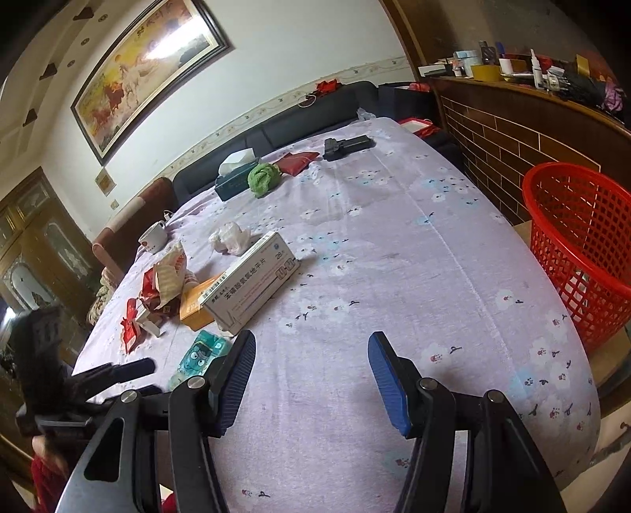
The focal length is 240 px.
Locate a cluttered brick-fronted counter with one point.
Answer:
(525,130)

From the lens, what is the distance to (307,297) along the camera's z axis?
242 millimetres

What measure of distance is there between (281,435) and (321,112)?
1.673 meters

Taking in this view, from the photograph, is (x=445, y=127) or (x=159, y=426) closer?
(x=159, y=426)

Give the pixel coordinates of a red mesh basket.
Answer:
[580, 245]

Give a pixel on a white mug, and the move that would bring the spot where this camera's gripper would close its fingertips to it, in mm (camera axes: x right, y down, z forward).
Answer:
(153, 237), offset (-465, -141, 470)

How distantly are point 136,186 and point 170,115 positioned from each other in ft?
3.075

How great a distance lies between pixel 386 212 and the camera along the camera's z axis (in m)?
0.282

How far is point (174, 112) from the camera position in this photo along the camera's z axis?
1500mm

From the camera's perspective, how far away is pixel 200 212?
2.205 feet

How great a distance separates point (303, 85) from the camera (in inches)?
54.59

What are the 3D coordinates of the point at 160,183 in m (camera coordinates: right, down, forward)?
(-1.405, -0.834, 1.841)

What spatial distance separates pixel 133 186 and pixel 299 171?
250.9cm

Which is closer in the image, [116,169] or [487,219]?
[487,219]

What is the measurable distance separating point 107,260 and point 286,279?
182.3cm

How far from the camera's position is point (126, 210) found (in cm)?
149.3

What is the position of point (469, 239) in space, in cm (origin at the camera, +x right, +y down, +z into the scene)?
(15.3, -3.2, 19.6)

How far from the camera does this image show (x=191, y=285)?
31.5 centimetres

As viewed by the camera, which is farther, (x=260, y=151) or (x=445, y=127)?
(x=260, y=151)

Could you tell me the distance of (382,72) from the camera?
1237mm
